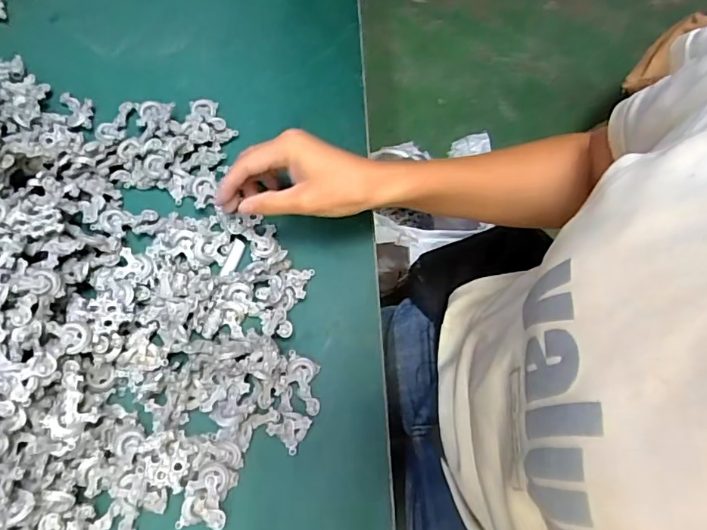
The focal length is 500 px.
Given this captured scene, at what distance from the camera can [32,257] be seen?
1.265ft

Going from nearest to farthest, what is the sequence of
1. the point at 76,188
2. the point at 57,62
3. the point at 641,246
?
the point at 641,246 → the point at 76,188 → the point at 57,62

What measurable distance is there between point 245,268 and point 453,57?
118.4 cm

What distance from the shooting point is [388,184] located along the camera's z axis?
0.37 m

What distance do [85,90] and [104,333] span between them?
25.6 cm

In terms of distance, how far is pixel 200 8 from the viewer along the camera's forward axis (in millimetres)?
517

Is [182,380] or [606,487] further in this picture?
[182,380]

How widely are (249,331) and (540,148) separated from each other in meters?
0.28

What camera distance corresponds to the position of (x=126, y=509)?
36.6 cm

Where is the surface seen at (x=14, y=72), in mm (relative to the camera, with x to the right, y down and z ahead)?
(-320, -182, 473)

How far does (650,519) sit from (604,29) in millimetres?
1631

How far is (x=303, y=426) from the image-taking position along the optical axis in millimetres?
388

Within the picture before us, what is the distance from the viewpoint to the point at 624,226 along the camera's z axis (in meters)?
0.25

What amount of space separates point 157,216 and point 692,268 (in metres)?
0.39

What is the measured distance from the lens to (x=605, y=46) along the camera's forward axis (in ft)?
4.79

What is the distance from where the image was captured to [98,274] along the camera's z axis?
16.13 inches

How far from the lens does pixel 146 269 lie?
41.7cm

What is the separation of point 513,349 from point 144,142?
360 mm

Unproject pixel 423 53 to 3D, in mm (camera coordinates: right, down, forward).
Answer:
(194, -585, 1388)

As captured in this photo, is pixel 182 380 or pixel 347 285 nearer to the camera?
pixel 182 380

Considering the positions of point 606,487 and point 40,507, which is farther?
point 40,507

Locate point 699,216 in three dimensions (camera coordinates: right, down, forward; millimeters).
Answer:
(151, -21, 220)

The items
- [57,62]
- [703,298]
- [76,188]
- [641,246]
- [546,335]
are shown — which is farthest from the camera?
[57,62]
